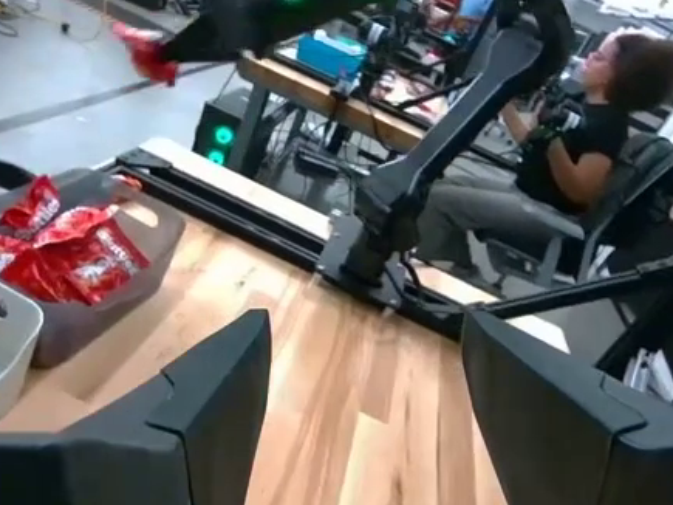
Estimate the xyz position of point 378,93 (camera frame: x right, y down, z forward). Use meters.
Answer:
(0.147, -0.559, 1.766)

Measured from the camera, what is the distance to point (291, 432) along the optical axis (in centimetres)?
46.3

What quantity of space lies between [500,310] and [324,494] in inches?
14.33

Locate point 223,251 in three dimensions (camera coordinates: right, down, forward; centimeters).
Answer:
(-14.8, -0.1, 65.7)

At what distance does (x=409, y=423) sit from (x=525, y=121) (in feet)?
4.90

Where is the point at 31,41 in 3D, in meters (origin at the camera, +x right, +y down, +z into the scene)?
(-2.054, -1.423, 3.299)

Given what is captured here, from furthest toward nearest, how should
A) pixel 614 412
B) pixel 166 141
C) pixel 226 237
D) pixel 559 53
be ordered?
pixel 166 141, pixel 226 237, pixel 559 53, pixel 614 412

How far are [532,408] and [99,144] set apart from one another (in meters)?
2.84

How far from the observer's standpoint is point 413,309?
695mm

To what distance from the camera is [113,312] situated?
46.6 cm

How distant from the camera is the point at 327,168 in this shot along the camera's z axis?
2816mm

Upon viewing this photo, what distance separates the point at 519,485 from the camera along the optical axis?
0.272 feet

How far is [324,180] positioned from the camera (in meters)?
2.86

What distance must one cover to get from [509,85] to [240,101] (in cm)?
183.9

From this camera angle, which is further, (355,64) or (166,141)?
(355,64)

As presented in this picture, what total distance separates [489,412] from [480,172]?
73.30 inches

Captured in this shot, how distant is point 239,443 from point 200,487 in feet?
0.06

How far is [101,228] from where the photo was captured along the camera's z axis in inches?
18.99

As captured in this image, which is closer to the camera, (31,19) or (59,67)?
(59,67)

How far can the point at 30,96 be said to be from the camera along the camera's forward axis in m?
2.68

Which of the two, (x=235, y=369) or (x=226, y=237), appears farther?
(x=226, y=237)

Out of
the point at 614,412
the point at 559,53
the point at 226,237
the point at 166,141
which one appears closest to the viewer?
the point at 614,412

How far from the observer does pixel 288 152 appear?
2.78 meters
